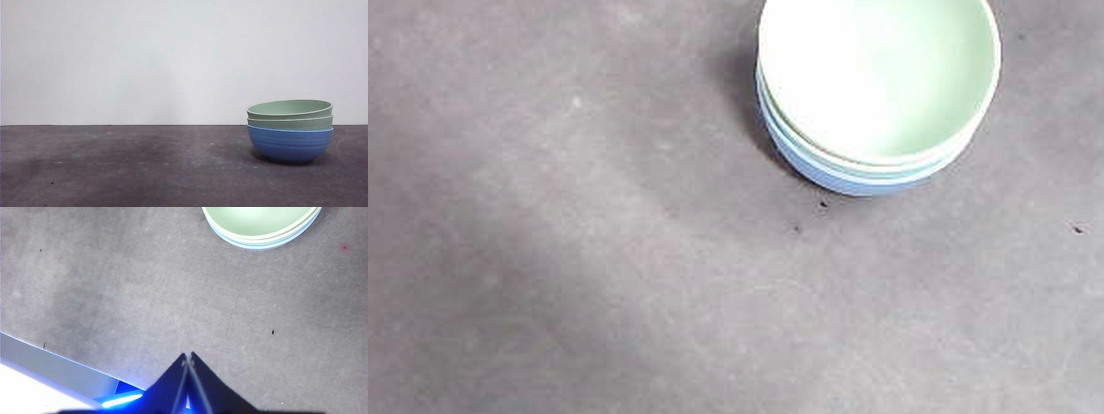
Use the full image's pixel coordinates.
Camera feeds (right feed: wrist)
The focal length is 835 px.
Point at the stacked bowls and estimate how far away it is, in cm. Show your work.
Pixel: (879, 61)
Opposite edges: (756, 65), (999, 65)
Size in the image = 999 - 756 = 243 px
Physical size ≈ 14.0 cm
Depth = focal length · physical size / size in the image = 835 · 14.0 / 243 = 48.1 cm
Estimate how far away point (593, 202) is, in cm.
51.5
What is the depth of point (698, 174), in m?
0.528
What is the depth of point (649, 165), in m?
0.527
